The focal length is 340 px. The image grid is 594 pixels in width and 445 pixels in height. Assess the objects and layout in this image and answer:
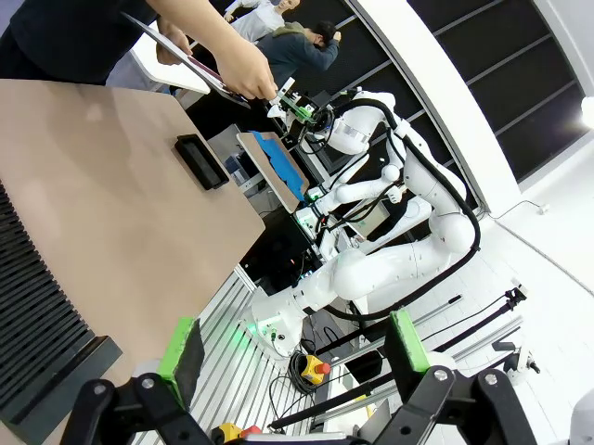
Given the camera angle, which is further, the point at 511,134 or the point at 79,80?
the point at 511,134

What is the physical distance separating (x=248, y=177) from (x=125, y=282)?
1.815m

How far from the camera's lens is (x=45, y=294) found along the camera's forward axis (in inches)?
12.85

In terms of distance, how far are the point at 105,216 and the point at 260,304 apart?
61.2 cm

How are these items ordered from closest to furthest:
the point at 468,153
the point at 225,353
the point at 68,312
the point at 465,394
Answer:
the point at 465,394, the point at 68,312, the point at 225,353, the point at 468,153

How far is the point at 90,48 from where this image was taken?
0.582m

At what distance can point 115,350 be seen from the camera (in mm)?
353

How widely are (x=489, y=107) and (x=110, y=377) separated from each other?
523.5 centimetres

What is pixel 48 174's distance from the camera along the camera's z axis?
44.7cm

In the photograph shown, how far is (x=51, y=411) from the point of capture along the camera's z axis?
0.770ft

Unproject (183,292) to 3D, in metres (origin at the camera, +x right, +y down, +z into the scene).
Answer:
(-0.217, 0.125, 0.613)

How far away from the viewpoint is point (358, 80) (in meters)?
4.391

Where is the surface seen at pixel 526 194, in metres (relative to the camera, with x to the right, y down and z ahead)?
(3.449, -0.500, 4.212)

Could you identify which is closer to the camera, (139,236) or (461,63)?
(139,236)

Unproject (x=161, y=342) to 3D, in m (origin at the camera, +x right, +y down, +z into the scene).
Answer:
(-0.218, 0.185, 0.490)

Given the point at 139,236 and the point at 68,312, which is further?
the point at 139,236

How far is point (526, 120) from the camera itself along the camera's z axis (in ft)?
13.445

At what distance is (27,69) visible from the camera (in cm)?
51.6

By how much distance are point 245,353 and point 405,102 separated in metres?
4.452

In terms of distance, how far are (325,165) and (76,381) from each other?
461.6 centimetres

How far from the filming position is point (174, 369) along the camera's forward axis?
107mm

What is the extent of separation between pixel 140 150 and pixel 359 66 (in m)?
4.351

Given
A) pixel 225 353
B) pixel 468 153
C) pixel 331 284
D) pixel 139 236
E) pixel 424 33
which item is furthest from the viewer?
pixel 468 153
